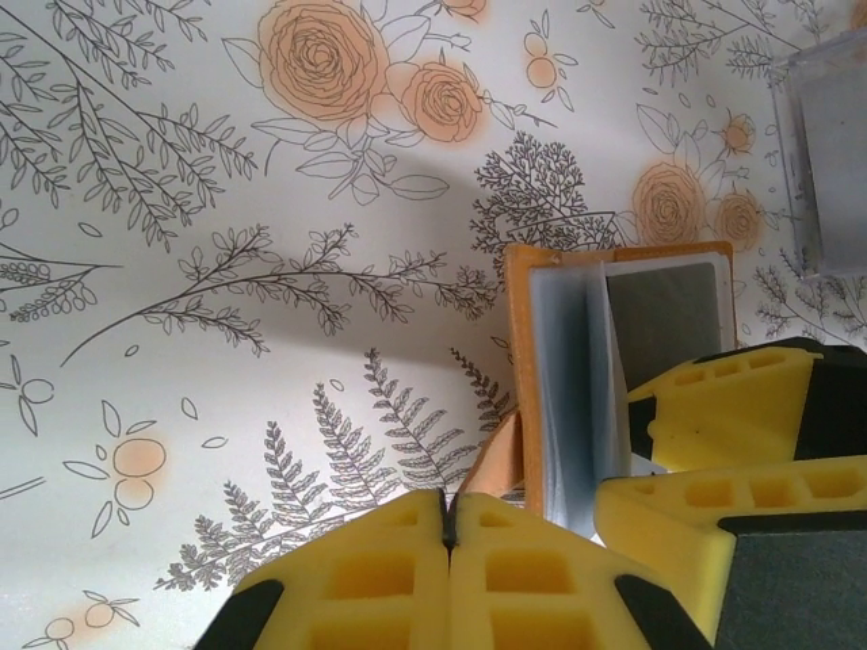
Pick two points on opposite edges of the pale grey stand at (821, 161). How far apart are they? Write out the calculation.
Physical size ≈ 10.4 cm
Edges: (821, 44), (821, 275)
Size in pixels = 275 - 44 = 231 px
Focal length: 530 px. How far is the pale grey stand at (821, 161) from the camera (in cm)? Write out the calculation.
Distance from the camera = focal length * physical size / size in pixels = 530 * 10.4 / 231 = 23.9 cm
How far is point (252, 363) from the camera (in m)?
0.157
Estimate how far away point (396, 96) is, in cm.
17.2
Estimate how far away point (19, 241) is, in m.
0.134
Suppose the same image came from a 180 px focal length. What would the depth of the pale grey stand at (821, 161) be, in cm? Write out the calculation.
Distance from the camera = focal length * physical size / size in pixels = 180 * 10.4 / 231 = 8.1 cm
